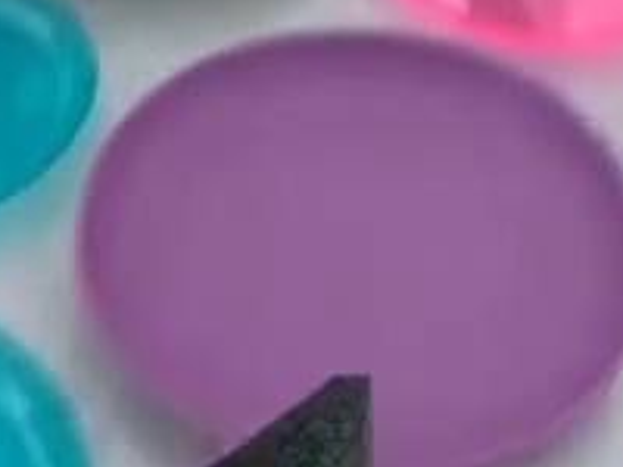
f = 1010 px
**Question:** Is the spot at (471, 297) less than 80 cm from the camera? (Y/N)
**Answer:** Y.

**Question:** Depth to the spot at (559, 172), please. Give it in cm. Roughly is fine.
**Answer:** About 37 cm.

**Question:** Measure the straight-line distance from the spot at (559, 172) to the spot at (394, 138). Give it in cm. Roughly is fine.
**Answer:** About 6 cm.

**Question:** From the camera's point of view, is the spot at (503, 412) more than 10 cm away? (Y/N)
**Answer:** Y.

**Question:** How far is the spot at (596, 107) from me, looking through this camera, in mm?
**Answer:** About 414 mm.

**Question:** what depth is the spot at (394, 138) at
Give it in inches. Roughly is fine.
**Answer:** About 15 in.

